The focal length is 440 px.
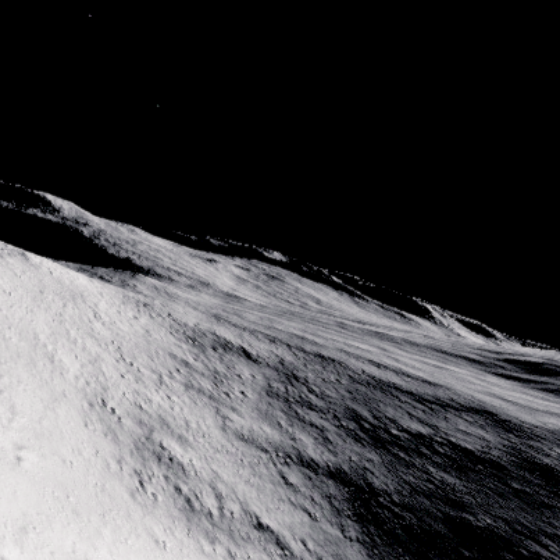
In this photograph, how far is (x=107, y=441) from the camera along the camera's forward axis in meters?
28.8

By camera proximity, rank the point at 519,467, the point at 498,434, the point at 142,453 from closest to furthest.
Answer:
1. the point at 142,453
2. the point at 519,467
3. the point at 498,434

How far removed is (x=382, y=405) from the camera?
223ft

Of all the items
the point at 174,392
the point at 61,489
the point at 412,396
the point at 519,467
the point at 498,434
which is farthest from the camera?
the point at 412,396

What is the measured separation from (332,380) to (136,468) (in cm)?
4810

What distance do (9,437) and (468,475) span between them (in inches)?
1925

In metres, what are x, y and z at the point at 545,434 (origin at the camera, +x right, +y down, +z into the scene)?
(40.94, 24.84, 73.93)

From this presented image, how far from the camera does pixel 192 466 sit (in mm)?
32477

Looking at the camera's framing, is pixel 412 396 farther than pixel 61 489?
Yes

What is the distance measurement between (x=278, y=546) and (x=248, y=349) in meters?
44.7

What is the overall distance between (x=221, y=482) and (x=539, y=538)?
102ft

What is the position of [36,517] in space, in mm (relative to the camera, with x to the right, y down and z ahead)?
(-10559, 10383, 17017)

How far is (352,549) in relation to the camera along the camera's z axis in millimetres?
33359

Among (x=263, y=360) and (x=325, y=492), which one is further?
(x=263, y=360)

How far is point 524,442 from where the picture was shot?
67178mm

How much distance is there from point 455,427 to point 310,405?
23525 millimetres

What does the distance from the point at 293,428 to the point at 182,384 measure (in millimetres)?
13559

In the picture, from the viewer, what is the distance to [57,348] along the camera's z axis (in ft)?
119

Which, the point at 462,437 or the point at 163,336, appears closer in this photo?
the point at 163,336

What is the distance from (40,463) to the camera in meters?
21.5

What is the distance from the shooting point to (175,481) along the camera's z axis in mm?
29449

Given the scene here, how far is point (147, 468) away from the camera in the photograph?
28806mm

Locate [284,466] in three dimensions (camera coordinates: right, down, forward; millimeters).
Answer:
(309, 17658, 40411)
